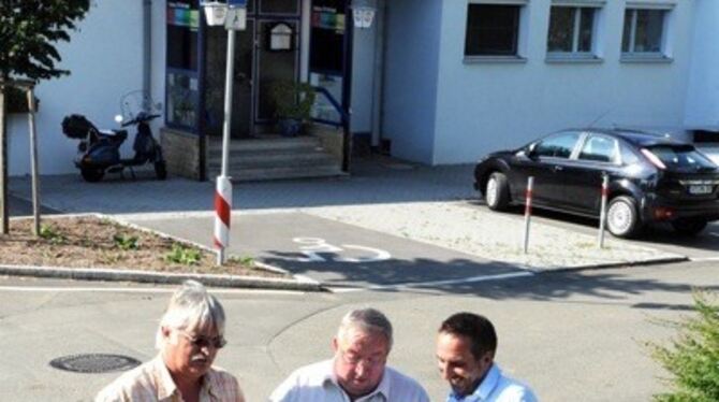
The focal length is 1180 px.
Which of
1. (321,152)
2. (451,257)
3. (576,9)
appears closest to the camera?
(451,257)

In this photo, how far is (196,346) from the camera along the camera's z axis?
13.3 ft

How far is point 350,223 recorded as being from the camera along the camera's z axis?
17.0m

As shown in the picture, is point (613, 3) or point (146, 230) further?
point (613, 3)

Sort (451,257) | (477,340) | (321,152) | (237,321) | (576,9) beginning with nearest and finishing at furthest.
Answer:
(477,340) → (237,321) → (451,257) → (321,152) → (576,9)

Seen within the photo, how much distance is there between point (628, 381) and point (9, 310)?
566 centimetres

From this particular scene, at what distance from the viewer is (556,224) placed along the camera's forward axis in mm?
18203

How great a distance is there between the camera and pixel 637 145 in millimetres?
17250

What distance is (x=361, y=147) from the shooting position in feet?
80.6

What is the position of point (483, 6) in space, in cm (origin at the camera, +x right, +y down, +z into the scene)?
(255, -399, 2430)

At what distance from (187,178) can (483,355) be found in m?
16.1

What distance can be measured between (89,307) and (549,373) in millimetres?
4409

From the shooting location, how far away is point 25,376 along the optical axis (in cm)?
898

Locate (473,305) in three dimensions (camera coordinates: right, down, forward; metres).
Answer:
(1.22, 1.11, 12.55)

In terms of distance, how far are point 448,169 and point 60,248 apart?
11451 millimetres

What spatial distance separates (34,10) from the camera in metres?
13.8

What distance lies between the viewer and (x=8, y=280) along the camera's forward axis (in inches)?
480

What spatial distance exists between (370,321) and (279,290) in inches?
332

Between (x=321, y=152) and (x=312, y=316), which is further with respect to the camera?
(x=321, y=152)

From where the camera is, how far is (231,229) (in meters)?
16.0

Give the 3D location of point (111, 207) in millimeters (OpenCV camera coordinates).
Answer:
(-3572, 100, 16953)

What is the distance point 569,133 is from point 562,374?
29.0ft

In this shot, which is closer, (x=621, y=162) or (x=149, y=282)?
(x=149, y=282)
